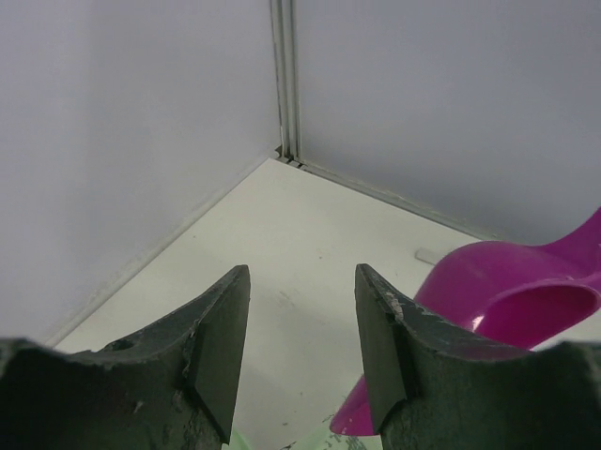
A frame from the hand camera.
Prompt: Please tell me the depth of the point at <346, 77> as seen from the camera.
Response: 67.5 cm

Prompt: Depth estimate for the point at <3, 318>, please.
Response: 45.1 cm

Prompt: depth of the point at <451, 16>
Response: 52.1 cm

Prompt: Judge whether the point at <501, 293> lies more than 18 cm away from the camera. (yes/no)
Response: no

